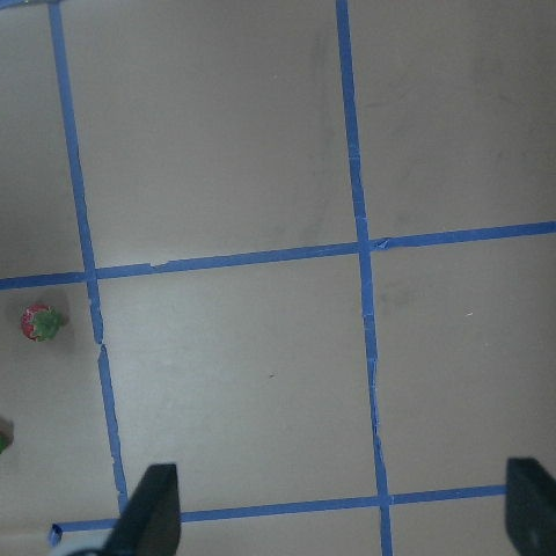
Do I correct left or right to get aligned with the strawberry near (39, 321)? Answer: Left.
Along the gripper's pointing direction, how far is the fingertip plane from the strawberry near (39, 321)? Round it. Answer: 0.30 meters.
